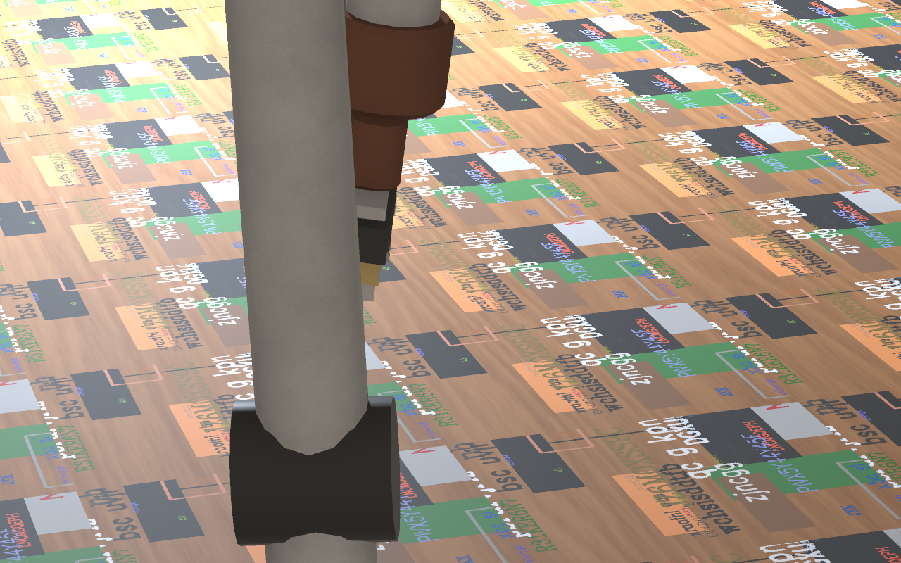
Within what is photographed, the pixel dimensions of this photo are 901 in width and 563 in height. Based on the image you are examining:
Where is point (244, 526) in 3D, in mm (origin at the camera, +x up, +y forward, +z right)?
(-95, 1315, -80)

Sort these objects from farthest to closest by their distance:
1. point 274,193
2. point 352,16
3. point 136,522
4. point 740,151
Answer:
point 740,151 > point 136,522 > point 352,16 > point 274,193

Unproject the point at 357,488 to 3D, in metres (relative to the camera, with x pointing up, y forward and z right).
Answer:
(-0.080, 1.306, -0.036)

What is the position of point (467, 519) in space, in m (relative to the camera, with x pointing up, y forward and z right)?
(-0.117, 1.660, 0.008)

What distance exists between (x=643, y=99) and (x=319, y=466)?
3.944ft

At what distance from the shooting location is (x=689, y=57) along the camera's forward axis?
8.530ft

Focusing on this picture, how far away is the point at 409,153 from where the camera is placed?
7.725 ft

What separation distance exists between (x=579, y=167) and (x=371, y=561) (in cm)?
98.5

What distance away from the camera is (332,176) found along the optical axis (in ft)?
4.165

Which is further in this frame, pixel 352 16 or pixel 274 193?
pixel 352 16

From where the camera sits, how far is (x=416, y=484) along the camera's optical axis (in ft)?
5.613

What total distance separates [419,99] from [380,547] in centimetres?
22.2

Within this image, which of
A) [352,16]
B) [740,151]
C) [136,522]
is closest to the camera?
[352,16]

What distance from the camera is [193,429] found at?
71.16 inches

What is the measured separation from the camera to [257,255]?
128.3cm

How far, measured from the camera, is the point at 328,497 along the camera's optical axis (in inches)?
51.47

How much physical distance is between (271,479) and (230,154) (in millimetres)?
1081

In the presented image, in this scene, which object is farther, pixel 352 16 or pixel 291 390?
pixel 352 16

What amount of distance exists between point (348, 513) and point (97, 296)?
0.767 meters

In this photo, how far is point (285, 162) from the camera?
1261mm

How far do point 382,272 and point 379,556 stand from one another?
479 millimetres

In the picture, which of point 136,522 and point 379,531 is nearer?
point 379,531

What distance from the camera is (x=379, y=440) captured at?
1.308 m
